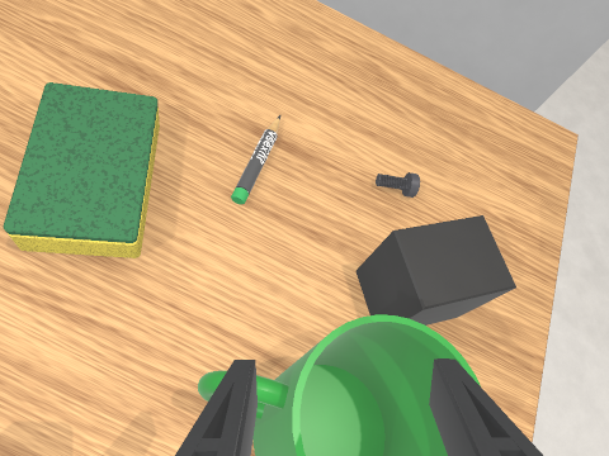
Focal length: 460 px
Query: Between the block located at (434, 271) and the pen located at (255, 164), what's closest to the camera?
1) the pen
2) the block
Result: 2
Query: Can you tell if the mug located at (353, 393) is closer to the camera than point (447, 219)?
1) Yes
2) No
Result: 1
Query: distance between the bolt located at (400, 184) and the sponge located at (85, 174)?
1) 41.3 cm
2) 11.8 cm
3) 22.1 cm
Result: 3
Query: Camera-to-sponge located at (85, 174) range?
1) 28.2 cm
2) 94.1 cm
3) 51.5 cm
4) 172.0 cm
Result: 1
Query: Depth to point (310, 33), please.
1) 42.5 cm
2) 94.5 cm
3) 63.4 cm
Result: 1
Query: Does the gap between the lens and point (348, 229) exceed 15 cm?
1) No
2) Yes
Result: 2
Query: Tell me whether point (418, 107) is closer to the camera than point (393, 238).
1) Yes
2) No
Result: 2
